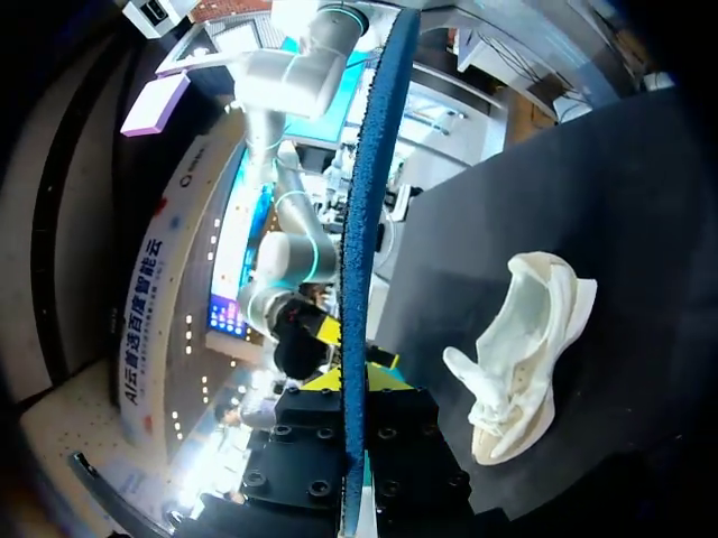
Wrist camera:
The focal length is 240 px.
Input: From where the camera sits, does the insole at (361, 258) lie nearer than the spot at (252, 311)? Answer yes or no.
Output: Yes.
